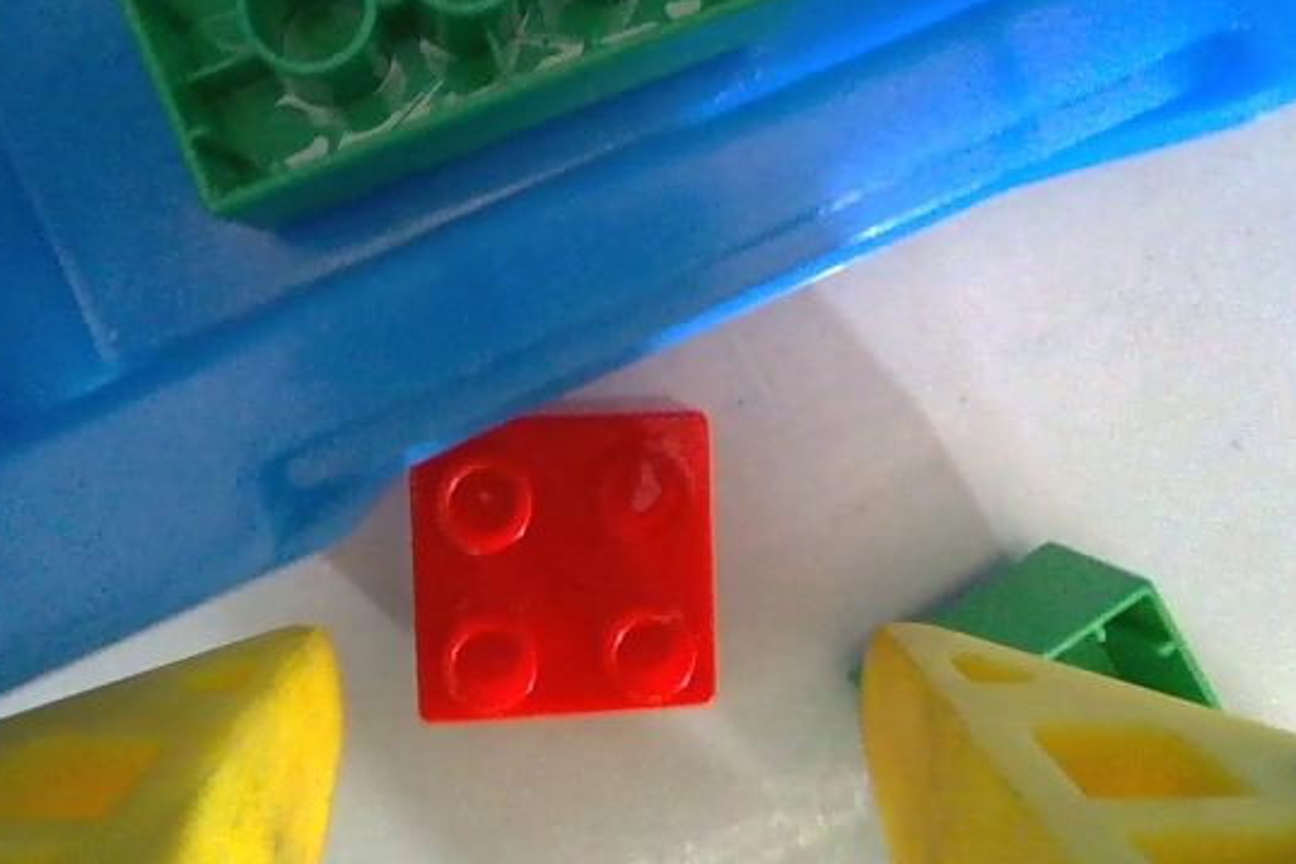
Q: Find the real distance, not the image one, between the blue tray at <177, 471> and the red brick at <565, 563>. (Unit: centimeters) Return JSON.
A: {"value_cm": 4.7}
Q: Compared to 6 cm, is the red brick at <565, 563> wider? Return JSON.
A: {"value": false}
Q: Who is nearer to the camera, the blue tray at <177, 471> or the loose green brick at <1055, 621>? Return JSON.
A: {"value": "blue tray"}
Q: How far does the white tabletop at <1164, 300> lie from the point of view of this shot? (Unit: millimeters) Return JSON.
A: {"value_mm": 125}
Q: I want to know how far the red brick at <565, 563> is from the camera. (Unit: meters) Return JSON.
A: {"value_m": 0.097}
